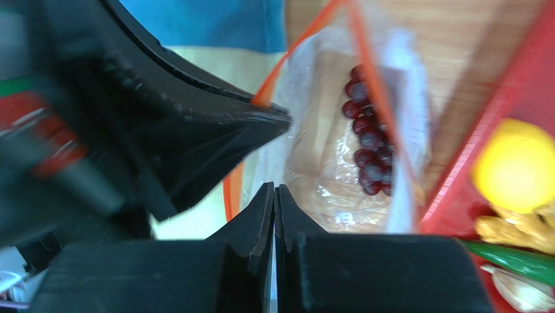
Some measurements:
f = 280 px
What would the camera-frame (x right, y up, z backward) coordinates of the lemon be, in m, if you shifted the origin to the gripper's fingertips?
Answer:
(0.205, 0.003, -0.088)
